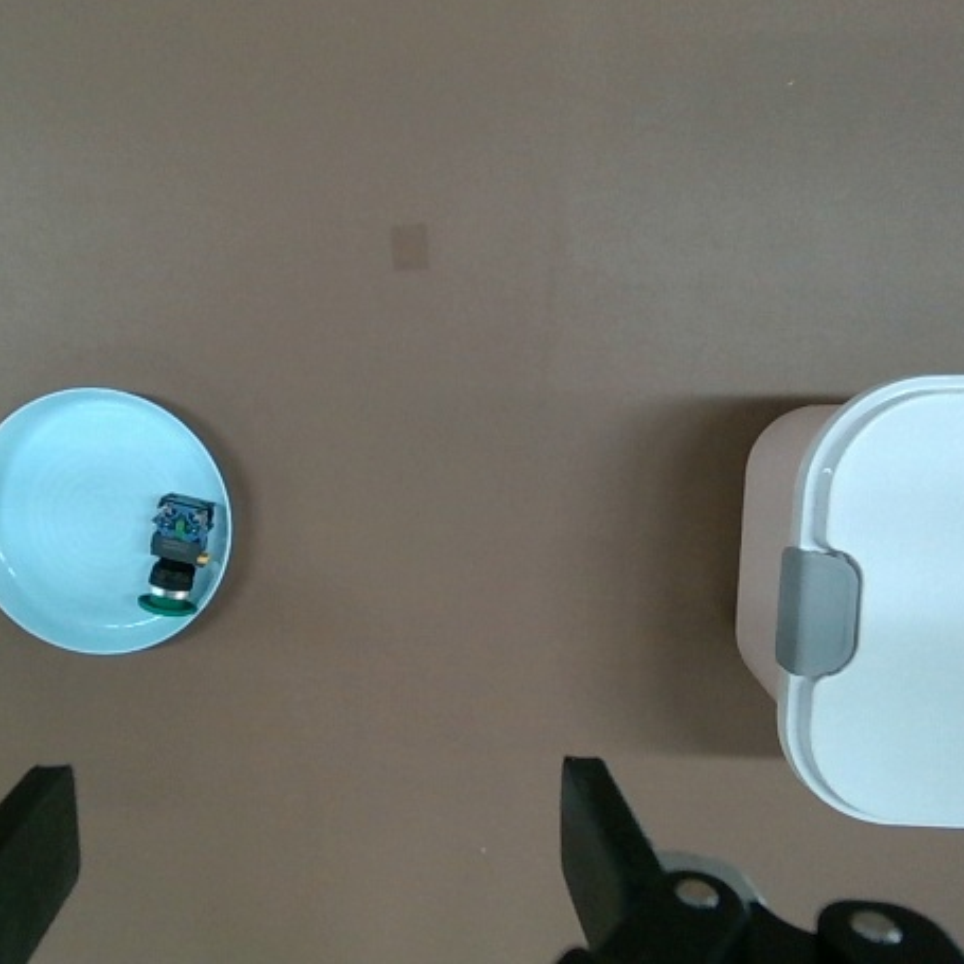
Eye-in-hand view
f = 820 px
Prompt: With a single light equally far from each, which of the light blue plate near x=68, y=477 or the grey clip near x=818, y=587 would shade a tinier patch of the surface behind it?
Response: the grey clip

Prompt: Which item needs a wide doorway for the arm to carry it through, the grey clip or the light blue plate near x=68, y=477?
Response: the light blue plate

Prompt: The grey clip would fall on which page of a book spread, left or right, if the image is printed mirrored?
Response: left

